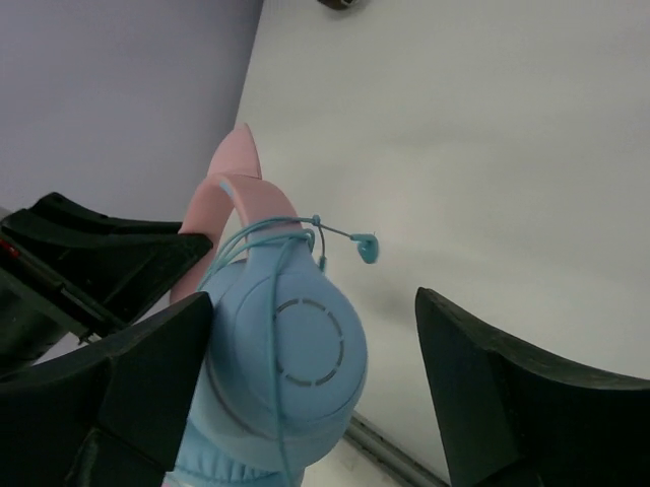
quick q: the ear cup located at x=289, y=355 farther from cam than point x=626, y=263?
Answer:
No
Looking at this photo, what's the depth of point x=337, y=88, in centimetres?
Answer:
About 52.8 centimetres
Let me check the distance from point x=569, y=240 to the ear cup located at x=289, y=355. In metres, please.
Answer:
About 0.249 metres
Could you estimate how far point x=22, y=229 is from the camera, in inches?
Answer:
About 9.4 inches
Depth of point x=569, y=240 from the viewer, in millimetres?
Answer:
About 290 millimetres
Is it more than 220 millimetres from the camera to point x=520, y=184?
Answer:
Yes
